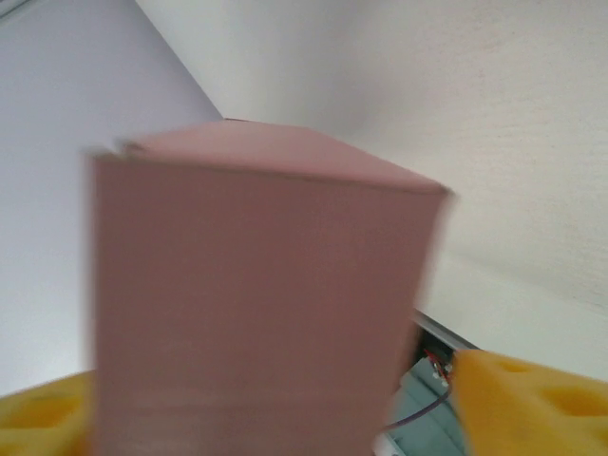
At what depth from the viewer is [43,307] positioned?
657mm

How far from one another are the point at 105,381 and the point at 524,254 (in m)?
0.196

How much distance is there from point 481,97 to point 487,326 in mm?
215

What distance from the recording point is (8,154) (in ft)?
1.965

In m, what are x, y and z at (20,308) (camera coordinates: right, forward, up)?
(-0.501, 0.644, -0.142)

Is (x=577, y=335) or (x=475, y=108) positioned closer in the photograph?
(x=475, y=108)

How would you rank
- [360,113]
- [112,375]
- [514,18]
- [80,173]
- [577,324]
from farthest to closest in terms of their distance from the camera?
[80,173]
[360,113]
[577,324]
[514,18]
[112,375]

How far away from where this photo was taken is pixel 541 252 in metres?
0.176

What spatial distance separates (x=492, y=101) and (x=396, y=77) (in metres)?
0.053

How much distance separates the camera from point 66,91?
0.614 meters

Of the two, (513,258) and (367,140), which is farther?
(367,140)

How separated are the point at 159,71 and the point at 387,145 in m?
0.577

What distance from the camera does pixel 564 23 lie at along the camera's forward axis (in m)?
0.101

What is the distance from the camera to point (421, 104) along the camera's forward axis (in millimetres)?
177

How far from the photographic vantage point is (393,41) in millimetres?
162

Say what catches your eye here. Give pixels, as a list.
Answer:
- box (256, 303)

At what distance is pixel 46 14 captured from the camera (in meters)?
0.588

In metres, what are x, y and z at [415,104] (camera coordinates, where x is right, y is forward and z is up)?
(0.053, 0.180, 0.060)
